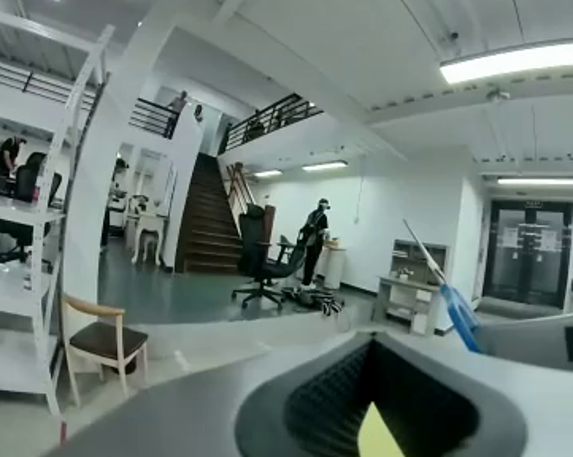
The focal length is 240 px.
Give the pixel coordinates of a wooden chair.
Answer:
(99, 337)

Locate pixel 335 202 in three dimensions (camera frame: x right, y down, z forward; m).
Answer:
(0.933, -0.511, 4.577)

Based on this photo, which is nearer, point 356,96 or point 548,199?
point 356,96

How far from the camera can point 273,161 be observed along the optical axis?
535.9 cm

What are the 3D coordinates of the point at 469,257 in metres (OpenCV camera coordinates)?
(2.806, 0.507, 2.998)

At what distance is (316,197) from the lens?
5039 millimetres

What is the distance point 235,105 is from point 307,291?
6.071 meters

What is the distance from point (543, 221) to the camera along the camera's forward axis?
2989 mm

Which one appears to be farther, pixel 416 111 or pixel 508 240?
pixel 508 240

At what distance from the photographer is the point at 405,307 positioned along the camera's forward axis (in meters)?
2.932

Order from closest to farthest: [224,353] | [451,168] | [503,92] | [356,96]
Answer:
[503,92]
[224,353]
[356,96]
[451,168]

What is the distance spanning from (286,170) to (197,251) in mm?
3079

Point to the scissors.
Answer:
(464, 318)

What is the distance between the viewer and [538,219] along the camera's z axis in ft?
10.088

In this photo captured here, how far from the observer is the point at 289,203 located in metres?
5.673

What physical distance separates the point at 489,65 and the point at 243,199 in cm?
468.3

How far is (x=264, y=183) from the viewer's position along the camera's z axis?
654.0 centimetres

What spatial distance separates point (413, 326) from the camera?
2.651 meters

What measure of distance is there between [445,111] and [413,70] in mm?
532
